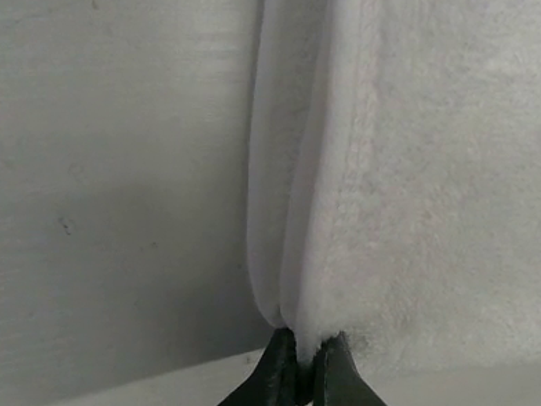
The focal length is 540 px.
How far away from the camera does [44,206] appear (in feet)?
0.372

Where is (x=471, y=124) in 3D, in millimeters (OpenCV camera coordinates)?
(51, -20, 133)

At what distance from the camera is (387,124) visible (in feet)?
0.407

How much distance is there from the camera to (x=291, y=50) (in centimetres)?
11.2

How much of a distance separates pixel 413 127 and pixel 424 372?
0.092 m

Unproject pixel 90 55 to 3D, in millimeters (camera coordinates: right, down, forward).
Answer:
(-31, -26, 102)

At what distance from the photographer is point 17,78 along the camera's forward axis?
10.1 cm

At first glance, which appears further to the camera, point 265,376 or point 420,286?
point 420,286

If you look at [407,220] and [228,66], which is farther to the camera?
[407,220]

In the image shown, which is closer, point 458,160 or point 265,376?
point 265,376

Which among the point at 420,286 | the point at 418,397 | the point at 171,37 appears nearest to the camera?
the point at 171,37

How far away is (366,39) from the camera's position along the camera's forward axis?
0.113 meters

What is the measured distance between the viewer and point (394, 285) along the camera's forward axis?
148mm

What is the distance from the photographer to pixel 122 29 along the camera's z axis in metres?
0.101

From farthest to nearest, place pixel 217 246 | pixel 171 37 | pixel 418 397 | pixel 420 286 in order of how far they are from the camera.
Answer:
pixel 418 397, pixel 420 286, pixel 217 246, pixel 171 37

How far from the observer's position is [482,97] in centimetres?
13.0

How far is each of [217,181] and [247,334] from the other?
4.8 cm

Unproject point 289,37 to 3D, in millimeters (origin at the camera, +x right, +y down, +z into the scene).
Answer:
(4, -33, 110)

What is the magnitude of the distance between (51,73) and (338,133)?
0.056m

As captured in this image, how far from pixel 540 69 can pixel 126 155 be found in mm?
101

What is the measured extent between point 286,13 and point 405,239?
67 mm

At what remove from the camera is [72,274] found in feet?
0.401

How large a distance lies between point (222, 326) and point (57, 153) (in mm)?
60
